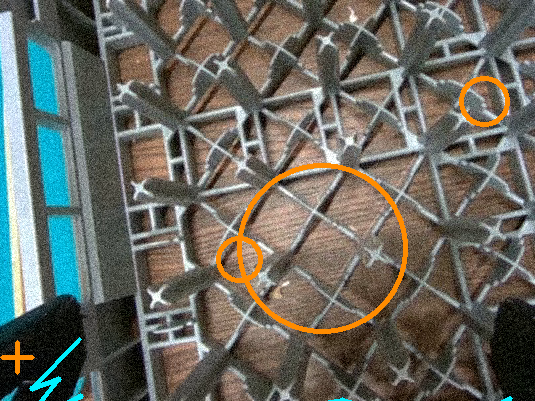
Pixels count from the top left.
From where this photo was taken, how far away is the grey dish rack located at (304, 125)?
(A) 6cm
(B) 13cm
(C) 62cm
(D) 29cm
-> D
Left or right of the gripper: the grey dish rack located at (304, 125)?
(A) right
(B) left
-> A
